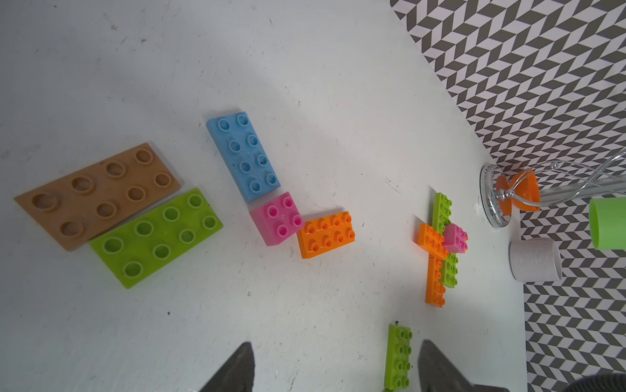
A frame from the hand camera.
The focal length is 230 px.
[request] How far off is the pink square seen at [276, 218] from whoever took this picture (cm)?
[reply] Roughly 19.8 cm
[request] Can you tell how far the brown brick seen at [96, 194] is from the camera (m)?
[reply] Roughly 0.144 m
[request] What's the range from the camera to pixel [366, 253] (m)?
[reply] Roughly 0.276 m
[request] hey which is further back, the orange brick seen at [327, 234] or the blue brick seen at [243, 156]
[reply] The orange brick
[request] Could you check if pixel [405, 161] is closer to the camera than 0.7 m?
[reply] Yes
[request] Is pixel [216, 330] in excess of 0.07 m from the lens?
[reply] Yes
